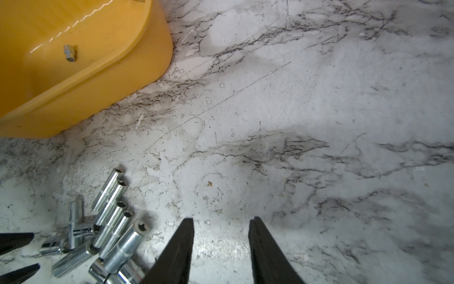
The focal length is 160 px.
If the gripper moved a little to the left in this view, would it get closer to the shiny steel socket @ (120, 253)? yes
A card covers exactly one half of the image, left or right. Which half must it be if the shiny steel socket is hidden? left
